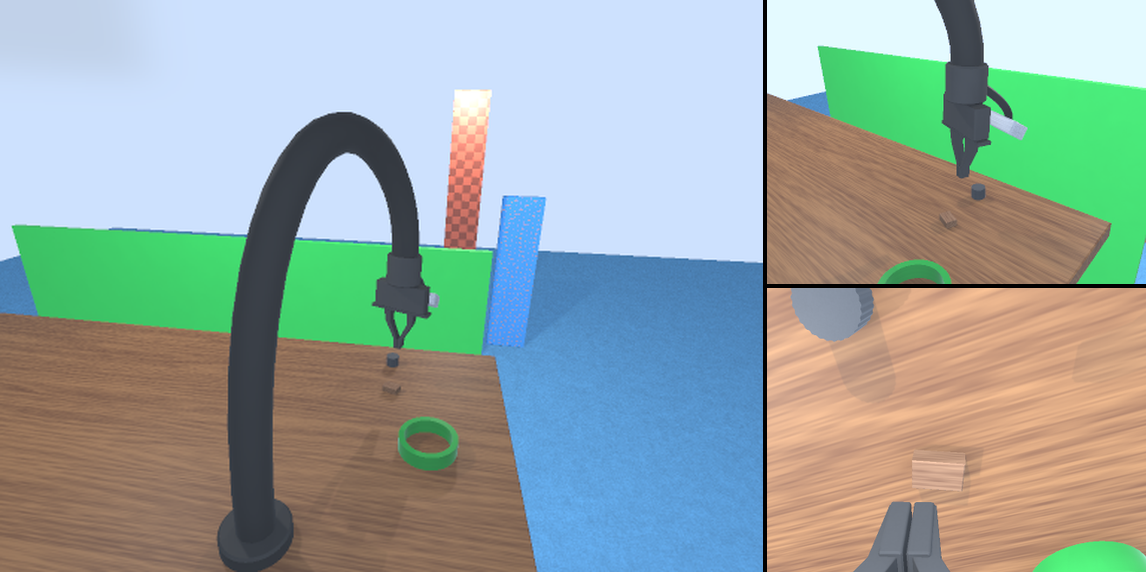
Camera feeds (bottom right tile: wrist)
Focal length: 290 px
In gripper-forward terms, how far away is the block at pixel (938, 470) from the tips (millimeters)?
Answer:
68 mm.
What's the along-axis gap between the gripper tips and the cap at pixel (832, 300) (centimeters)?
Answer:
5.6 cm.
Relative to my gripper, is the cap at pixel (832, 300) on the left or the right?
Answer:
Left.
